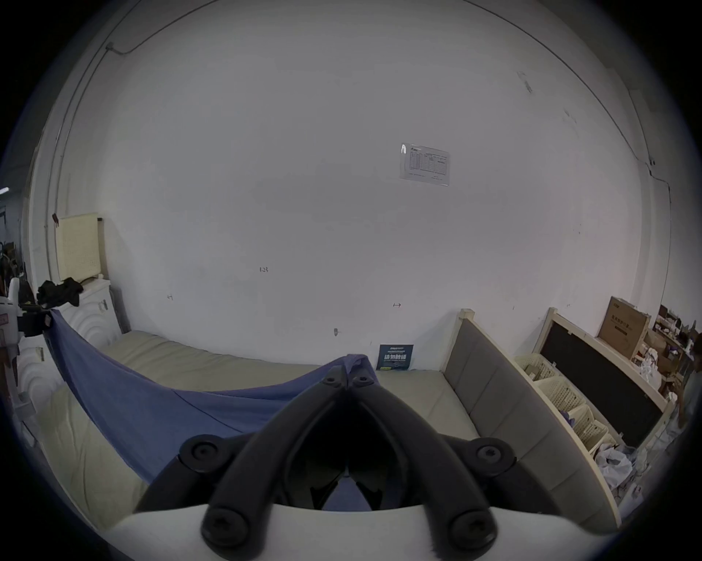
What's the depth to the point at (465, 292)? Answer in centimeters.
92.7 centimeters.

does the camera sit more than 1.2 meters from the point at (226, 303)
No.

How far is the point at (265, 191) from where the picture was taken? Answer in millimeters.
777 millimeters.

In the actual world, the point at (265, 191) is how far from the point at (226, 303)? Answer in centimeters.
57.1 centimeters.

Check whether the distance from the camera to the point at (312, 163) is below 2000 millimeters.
Yes.

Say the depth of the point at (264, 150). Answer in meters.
0.722 meters.

